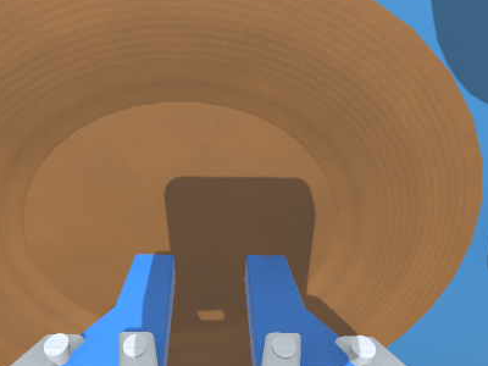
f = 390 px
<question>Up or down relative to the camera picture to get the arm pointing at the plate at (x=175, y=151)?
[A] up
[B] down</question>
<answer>A</answer>
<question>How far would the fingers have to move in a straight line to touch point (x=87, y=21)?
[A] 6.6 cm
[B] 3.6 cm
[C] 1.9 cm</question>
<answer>A</answer>
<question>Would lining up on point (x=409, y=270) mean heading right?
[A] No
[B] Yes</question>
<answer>B</answer>
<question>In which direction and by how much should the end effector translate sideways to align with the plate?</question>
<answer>1.0 cm to the left</answer>
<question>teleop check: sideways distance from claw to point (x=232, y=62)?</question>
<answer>0.5 cm to the right</answer>
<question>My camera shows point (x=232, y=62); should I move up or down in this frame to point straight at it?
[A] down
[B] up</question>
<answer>B</answer>
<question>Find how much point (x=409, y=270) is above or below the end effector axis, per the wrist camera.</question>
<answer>1.8 cm down</answer>
